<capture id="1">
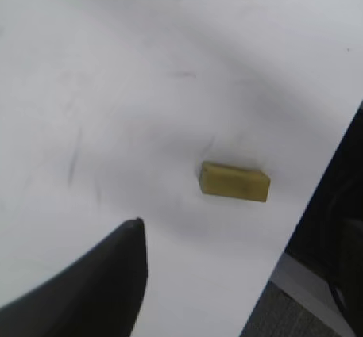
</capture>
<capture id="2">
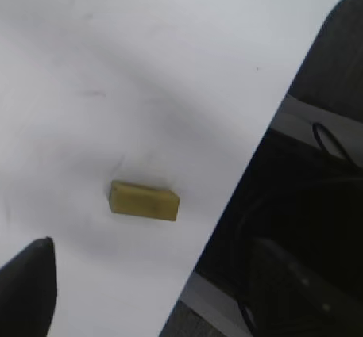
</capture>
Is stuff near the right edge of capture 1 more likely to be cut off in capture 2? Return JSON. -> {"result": "no"}
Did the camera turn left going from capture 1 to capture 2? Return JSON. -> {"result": "no"}
